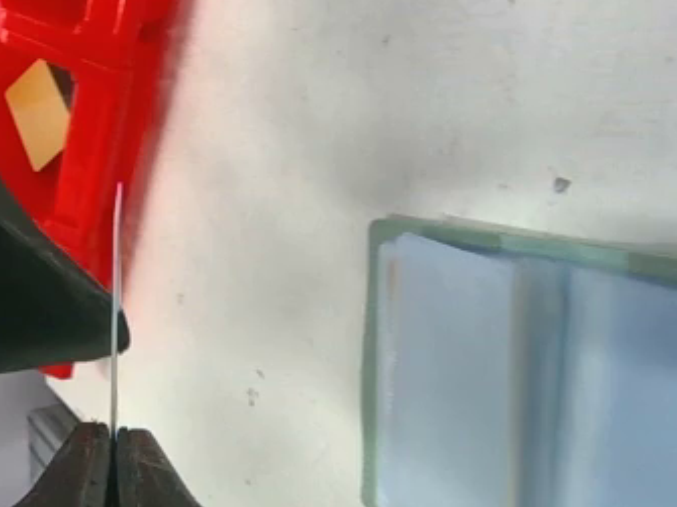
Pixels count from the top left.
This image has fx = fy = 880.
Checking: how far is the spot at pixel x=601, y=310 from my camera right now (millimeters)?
The spot at pixel x=601, y=310 appears at a camera distance of 237 millimeters.
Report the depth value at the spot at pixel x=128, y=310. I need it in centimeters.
Relative to the camera, the spot at pixel x=128, y=310 sits at a depth of 53.3 centimeters.
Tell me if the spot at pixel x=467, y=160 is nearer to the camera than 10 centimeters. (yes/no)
no
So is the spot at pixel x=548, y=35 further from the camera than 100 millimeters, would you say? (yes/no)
yes
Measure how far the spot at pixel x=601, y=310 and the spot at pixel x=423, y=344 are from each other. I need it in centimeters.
Taking depth into account, the spot at pixel x=601, y=310 and the spot at pixel x=423, y=344 are 7.0 centimeters apart.
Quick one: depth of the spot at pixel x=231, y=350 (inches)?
The camera is separated from the spot at pixel x=231, y=350 by 16.5 inches.
